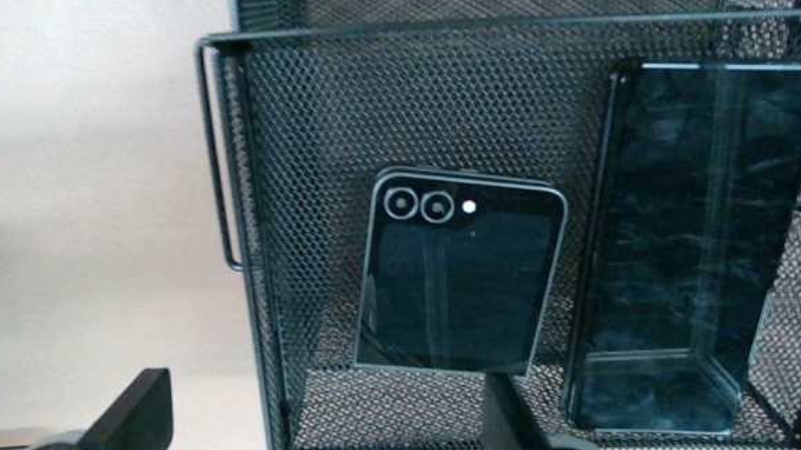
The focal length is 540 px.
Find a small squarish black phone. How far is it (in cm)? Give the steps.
Position in the image: (459, 272)
Opposite edges: (365, 264), (550, 284)
Apparent size = sqrt((550 - 365)**2 + (284 - 264)**2) = 186 px
Actual size ~ 7.4 cm
Distance = focal length * actual size / apparent size = 540 * 7.4 / 186 = 21.5 cm
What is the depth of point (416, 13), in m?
0.30
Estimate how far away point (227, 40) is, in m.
0.16
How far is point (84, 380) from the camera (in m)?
0.40
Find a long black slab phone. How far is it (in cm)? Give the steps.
Position in the image: (682, 251)
Opposite edges: (588, 229), (779, 261)
Apparent size = sqrt((779 - 588)**2 + (261 - 229)**2) = 194 px
Actual size ~ 7.2 cm
Distance = focal length * actual size / apparent size = 540 * 7.2 / 194 = 20.0 cm
